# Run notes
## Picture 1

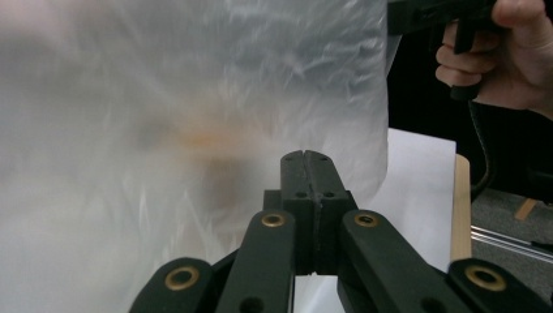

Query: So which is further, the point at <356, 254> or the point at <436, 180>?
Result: the point at <436, 180>
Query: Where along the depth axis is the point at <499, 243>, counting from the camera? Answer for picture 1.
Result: roughly 49.1 in
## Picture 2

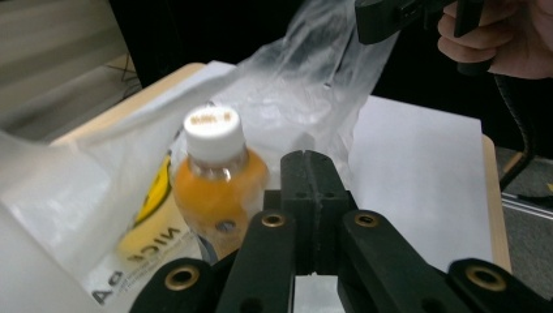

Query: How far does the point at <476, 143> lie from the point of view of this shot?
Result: roughly 16.1 in
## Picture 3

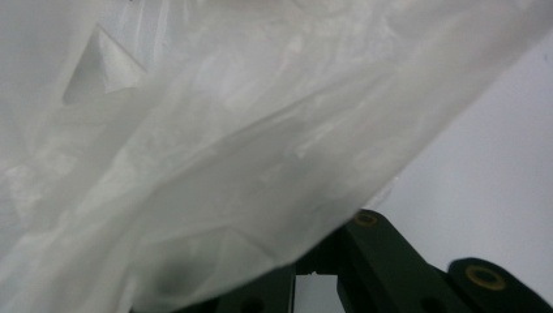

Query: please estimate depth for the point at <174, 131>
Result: roughly 5.4 in
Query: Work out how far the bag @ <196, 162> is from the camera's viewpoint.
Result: roughly 5.3 in
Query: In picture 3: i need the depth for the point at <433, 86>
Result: roughly 6.4 in
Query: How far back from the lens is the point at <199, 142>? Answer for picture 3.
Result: roughly 5.4 in
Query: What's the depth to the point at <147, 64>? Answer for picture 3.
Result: roughly 5.4 in
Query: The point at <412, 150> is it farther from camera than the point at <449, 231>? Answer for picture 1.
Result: yep
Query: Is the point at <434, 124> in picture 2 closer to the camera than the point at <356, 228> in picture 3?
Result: nope
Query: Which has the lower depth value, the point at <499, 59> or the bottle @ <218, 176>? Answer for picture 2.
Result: the bottle @ <218, 176>
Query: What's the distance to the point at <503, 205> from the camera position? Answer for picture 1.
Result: roughly 57.0 in
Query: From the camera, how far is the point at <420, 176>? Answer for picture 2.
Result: roughly 14.1 in
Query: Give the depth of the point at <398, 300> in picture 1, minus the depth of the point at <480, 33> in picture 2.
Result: -5.7 in
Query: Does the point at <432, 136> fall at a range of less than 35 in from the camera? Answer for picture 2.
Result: yep
